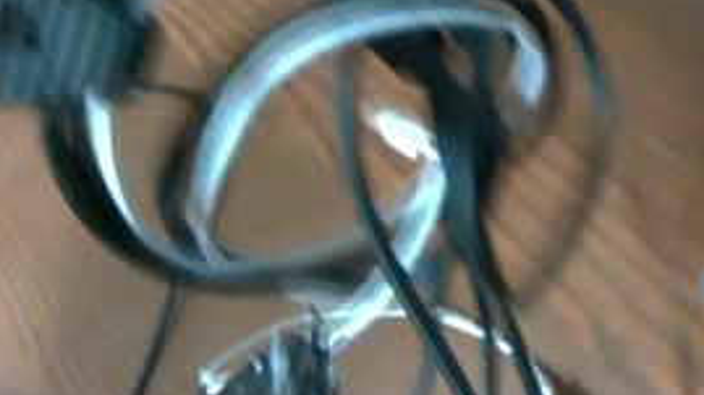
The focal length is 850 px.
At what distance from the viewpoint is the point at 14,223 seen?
57.5 centimetres

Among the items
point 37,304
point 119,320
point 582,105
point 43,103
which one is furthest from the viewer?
point 37,304

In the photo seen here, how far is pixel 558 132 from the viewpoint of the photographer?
1.251 feet

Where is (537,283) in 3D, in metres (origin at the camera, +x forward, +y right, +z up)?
(0.360, 0.080, -0.037)

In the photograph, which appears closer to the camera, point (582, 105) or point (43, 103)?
point (43, 103)

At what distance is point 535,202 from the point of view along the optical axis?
0.375m

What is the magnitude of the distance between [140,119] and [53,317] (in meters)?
0.122

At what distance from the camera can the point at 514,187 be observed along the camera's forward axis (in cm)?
38.4

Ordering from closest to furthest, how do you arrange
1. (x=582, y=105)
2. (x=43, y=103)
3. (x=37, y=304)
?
(x=43, y=103) < (x=582, y=105) < (x=37, y=304)

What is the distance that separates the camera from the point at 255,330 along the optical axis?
437mm

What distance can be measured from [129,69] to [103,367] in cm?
34.7

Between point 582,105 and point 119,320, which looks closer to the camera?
point 582,105

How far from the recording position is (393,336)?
15.40 inches

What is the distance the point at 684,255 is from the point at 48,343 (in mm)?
352

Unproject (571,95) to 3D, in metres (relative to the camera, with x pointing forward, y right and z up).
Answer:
(0.385, 0.103, 0.047)

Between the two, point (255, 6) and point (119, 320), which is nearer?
point (119, 320)

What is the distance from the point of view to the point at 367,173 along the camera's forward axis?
1.391 feet

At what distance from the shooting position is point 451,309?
38.0cm

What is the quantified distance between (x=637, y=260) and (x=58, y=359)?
0.323m

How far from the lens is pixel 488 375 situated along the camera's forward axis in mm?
359

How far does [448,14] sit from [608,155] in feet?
0.692

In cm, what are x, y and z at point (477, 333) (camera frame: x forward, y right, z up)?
(36.8, 5.5, -5.8)
